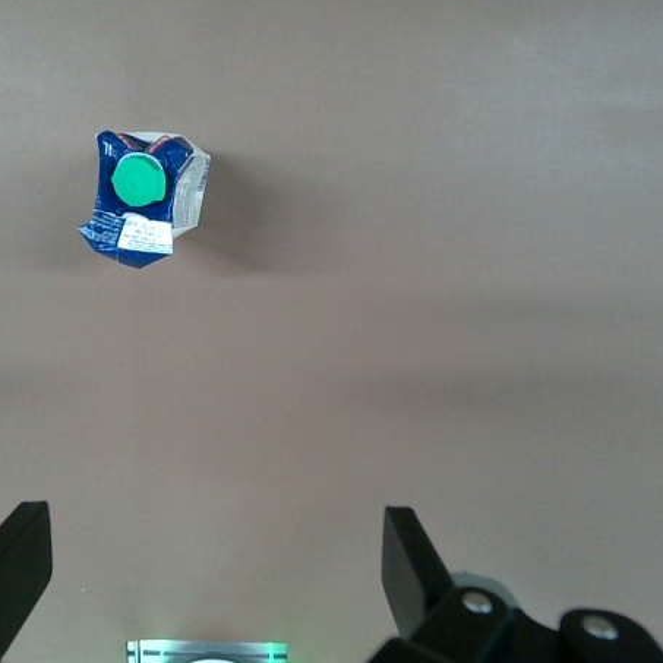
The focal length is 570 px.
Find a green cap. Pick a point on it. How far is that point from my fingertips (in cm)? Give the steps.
Where the fingertips would meet: at (222, 520), depth ≈ 16.4 cm
Green cap: at (136, 176), depth ≈ 35.4 cm
Forward = object depth - fingertip depth = 35.4 - 16.4 = 19.0 cm
Right of the fingertips ≈ -6.6 cm
Down from the fingertips ≈ -14.6 cm
Total distance = √(forward² + right² + down²) = √(19.0² + (-6.6)² + (-14.6)²) = 24.9 cm
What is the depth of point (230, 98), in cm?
52.2
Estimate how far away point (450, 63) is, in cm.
51.3
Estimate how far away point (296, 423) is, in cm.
60.3
